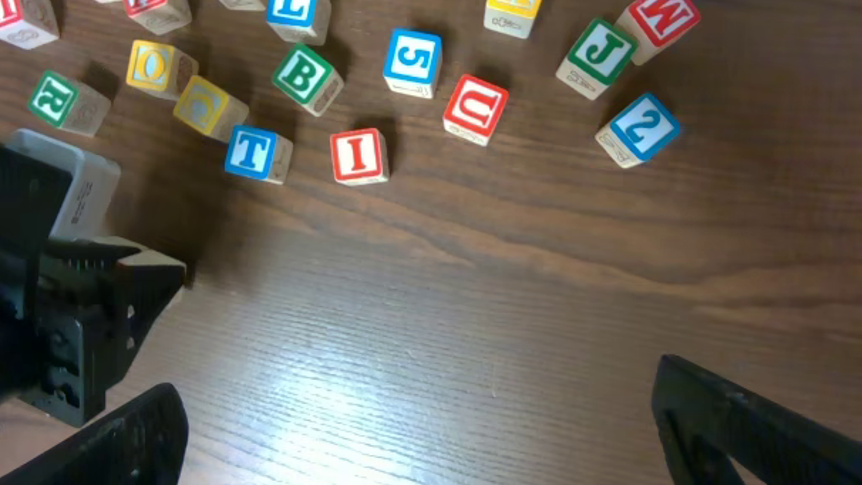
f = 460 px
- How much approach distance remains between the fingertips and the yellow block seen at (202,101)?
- 0.229 meters
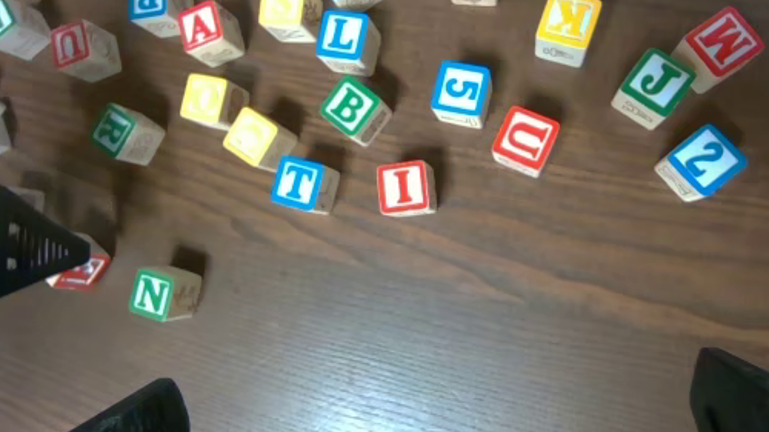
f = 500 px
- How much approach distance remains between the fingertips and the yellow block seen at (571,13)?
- 0.236 meters
